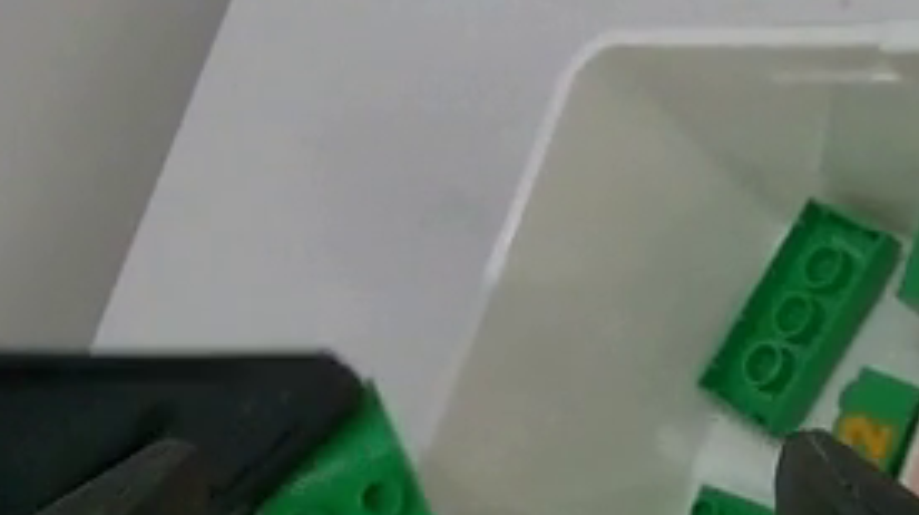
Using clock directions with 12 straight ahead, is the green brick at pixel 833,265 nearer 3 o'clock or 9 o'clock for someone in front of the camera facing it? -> 9 o'clock.
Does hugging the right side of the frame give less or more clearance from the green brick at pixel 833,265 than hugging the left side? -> Less.
